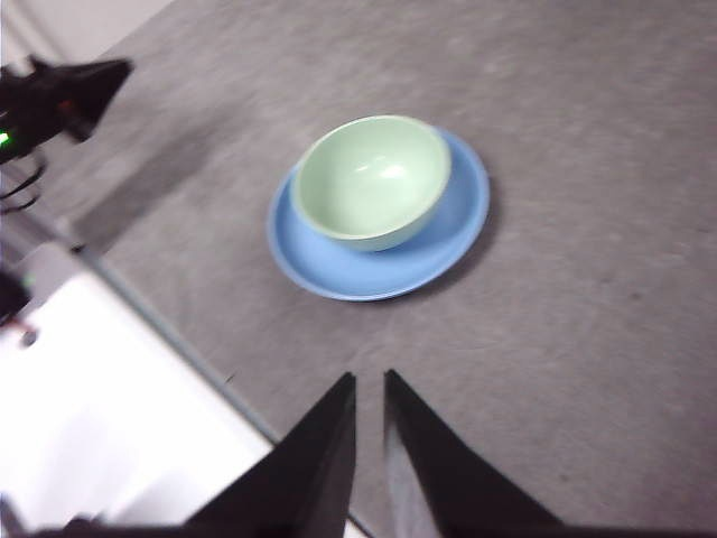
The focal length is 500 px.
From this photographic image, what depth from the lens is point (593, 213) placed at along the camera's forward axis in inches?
16.95

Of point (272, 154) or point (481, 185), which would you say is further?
point (272, 154)

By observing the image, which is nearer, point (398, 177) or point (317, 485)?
point (317, 485)

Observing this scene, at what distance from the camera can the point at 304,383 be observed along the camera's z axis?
1.338 feet

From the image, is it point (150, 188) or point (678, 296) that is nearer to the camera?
point (678, 296)

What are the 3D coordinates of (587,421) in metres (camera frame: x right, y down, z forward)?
(0.152, 0.106, 0.350)

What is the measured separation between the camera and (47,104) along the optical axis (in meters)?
0.441

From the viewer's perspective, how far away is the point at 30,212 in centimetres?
58.6

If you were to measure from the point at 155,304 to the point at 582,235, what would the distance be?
1.276 feet

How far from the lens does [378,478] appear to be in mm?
360

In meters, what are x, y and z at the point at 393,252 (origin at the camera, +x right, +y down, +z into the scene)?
(0.023, -0.013, 0.446)

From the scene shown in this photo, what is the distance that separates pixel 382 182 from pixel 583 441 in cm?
27.6

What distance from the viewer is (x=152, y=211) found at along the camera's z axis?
21.44 inches

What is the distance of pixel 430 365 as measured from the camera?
391 millimetres

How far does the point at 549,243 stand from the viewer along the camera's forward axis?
0.424 meters

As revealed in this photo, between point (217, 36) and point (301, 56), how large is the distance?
0.482ft

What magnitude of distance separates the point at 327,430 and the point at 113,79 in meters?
0.501

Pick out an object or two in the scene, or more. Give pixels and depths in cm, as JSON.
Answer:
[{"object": "green bowl", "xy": [372, 181], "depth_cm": 48.4}, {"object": "blue plate", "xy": [448, 240], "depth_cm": 43.8}]
